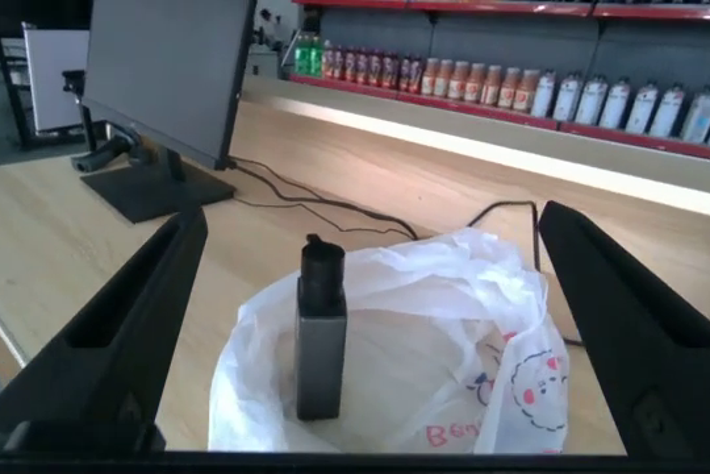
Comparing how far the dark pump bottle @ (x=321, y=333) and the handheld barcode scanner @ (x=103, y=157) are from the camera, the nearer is the dark pump bottle.
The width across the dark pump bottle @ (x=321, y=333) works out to 0.033 m.
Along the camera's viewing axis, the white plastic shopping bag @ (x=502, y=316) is 0.395 m out.
